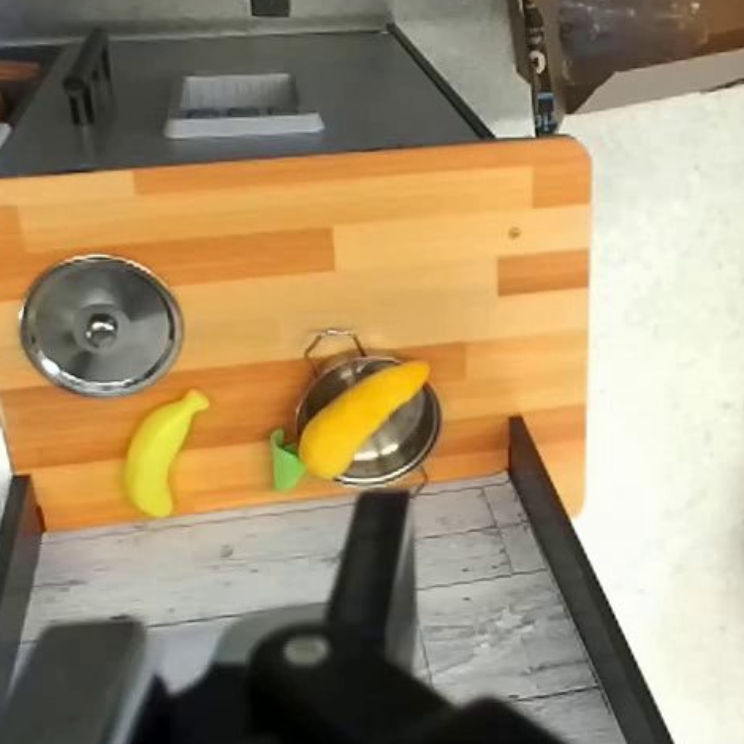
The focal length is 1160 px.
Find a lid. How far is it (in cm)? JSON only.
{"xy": [103, 325], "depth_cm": 71.4}
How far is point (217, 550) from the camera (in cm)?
76.1
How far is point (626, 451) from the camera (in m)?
1.49
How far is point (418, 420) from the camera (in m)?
0.78
